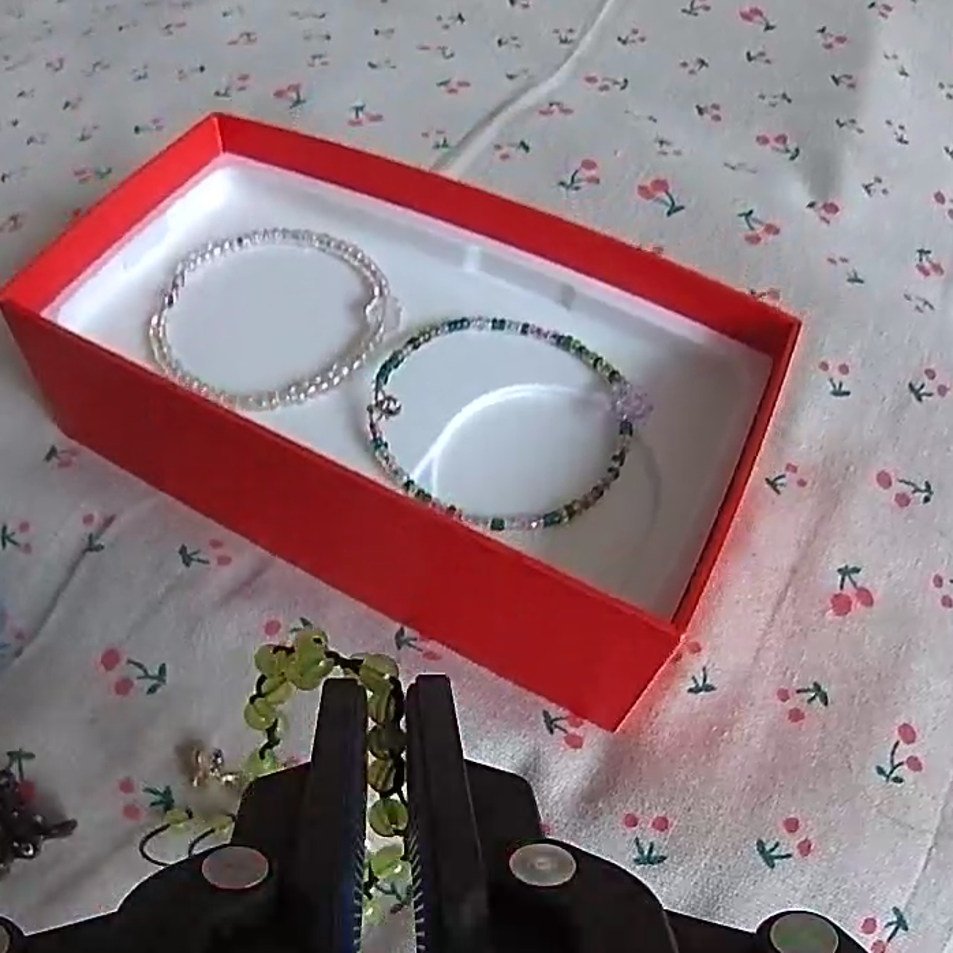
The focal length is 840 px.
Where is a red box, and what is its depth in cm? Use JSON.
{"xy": [518, 615], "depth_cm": 16.3}
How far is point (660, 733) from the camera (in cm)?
18.2
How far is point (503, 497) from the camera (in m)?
0.18
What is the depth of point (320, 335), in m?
0.21
